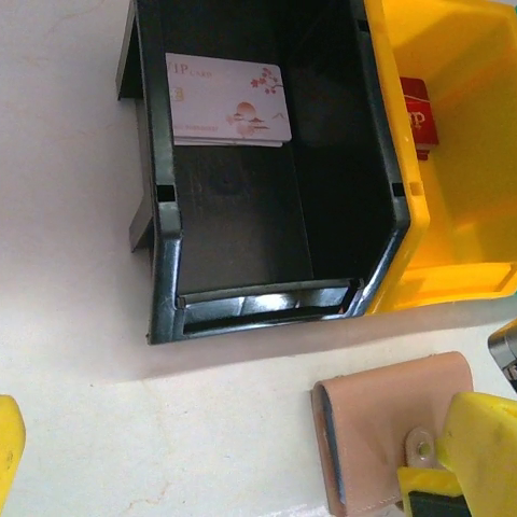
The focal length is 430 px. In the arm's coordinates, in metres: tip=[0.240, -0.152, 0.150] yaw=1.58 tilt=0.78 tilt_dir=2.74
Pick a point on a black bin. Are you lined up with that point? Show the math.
Black bin: at (262, 236)
Going straight down, the gripper lands at: (137, 388)
Gap right in the picture ≈ 0.070 m
Gap up in the picture ≈ 0.086 m
Picture right, in the arm's axes = (cos(yaw), sin(yaw)) = (cos(1.58), sin(1.58)) = (-0.009, 1.000)
Picture up, in the arm's axes = (-sin(yaw), cos(yaw)) = (-1.000, -0.009)
Move = gap right × picture right + gap up × picture up = 0.070 × (-0.009, 1.000) + 0.086 × (-1.000, -0.009) = (-0.087, 0.069) m
Goal = tip + move = (0.240, -0.152) + (-0.087, 0.069) = (0.153, -0.083) m
Length of the move = √((-0.087)² + 0.069²) = 0.111 m
Lined up (within 0.02 m)? 0.111 ≥ 0.02, so no
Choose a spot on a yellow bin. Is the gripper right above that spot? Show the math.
Yellow bin: at (489, 201)
Going straight down, the gripper lands at: (137, 388)
Gap right in the picture ≈ 0.222 m
Gap up in the picture ≈ 0.115 m
Picture right, in the arm's axes = (cos(yaw), sin(yaw)) = (cos(1.58), sin(1.58)) = (-0.009, 1.000)
Picture up, in the arm's axes = (-sin(yaw), cos(yaw)) = (-1.000, -0.009)
Move = gap right × picture right + gap up × picture up = 0.222 × (-0.009, 1.000) + 0.115 × (-1.000, -0.009) = (-0.117, 0.221) m
Goal = tip + move = (0.240, -0.152) + (-0.117, 0.221) = (0.123, 0.069) m
Length of the move = √((-0.117)² + 0.221²) = 0.250 m
Lined up (within 0.02 m)? 0.250 ≥ 0.02, so no
